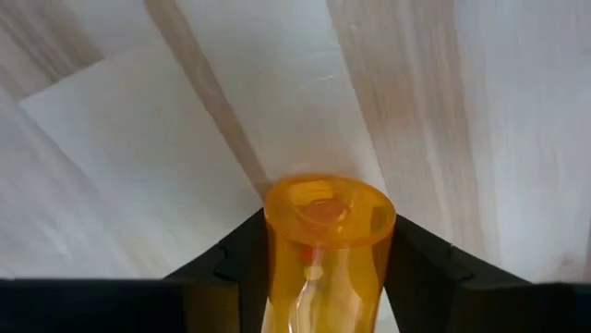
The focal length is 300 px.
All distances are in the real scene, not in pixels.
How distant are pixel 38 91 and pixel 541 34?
0.463 ft

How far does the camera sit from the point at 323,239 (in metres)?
0.081

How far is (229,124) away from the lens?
0.281 feet

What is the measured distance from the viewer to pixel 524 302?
0.140ft

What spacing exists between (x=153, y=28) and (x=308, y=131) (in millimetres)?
49

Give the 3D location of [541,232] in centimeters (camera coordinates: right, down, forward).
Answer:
(10.9, 2.9, 13.0)

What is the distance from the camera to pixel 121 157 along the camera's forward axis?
0.277 feet

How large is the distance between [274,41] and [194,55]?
0.069 ft

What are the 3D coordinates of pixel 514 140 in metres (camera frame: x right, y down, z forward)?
(0.078, -0.010, 0.105)

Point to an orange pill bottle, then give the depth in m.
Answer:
(325, 250), 0.079 m

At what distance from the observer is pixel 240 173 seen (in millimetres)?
93

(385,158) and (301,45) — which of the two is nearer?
(301,45)

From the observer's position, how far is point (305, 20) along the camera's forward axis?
0.077 m

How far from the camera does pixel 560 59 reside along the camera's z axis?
3.71 inches

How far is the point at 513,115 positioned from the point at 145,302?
118mm

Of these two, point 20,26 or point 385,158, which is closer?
point 20,26

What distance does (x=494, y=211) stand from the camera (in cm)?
12.0
